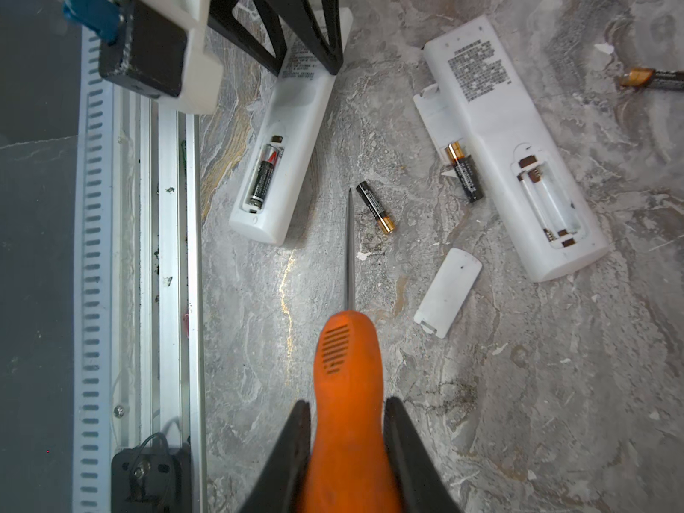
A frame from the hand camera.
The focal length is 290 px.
Operator: Which object, the spot at column 110, row 131 or the loose battery near column 376, row 206, has more distance to the camera?
A: the loose battery near column 376, row 206 B: the spot at column 110, row 131
Robot: B
Operator: Which one is farther, camera-wise: the spot at column 57, row 129 or the spot at column 297, row 252?
A: the spot at column 297, row 252 B: the spot at column 57, row 129
Robot: B
Operator: the spot at column 54, row 193 vs the spot at column 665, row 169, which is further away
A: the spot at column 665, row 169 B: the spot at column 54, row 193
Robot: B
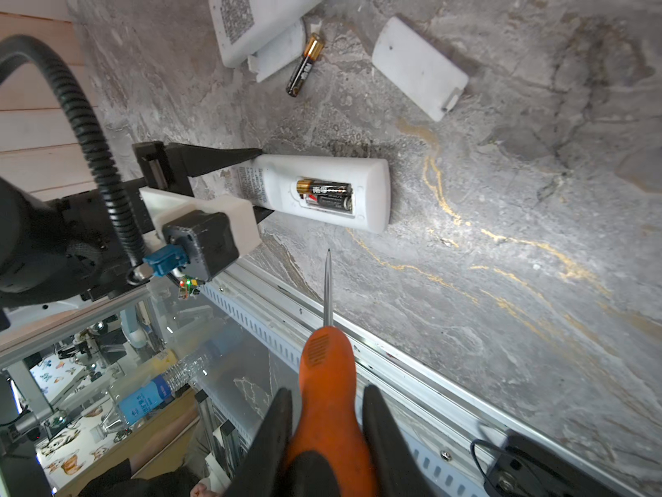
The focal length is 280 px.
Operator: Which object, the spot at column 320, row 63 or the detached white battery cover near column 419, row 66, has more distance to the camera?
A: the spot at column 320, row 63 B: the detached white battery cover near column 419, row 66
Robot: A
Operator: Which one is farther, camera-wise: the spot at column 298, row 124 or the spot at column 444, row 207?
A: the spot at column 298, row 124 B: the spot at column 444, row 207
Robot: A
Operator: the spot at column 65, row 263 vs the spot at column 498, row 161, which is further away
A: the spot at column 498, row 161 B: the spot at column 65, row 263
Robot: B
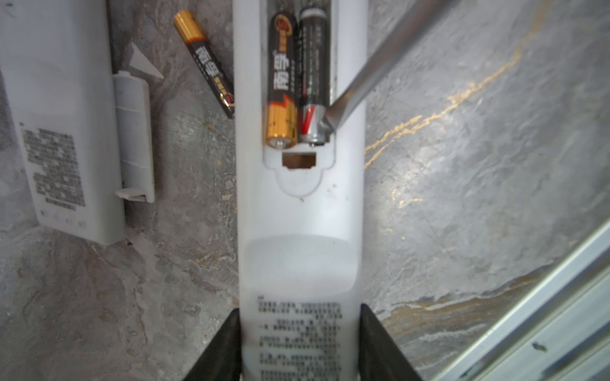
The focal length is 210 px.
Operator: Which object, the gold-ended battery near column 280, row 83 or the spot at column 147, row 65, has more distance to the camera?
A: the gold-ended battery near column 280, row 83 B: the spot at column 147, row 65
Robot: B
